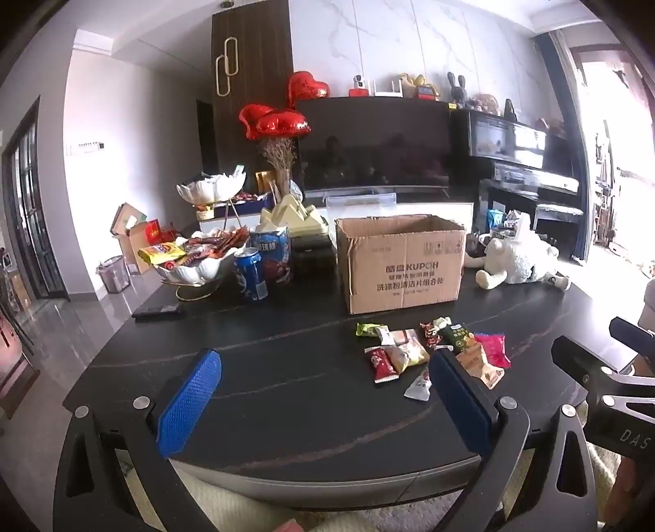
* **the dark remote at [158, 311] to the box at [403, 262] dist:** 55.5cm
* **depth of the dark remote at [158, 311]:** 50.7cm
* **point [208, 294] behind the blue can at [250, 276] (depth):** 9.0cm
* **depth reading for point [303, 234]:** 66.8cm
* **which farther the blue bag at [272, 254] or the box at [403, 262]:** The blue bag
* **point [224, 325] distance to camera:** 47.5cm
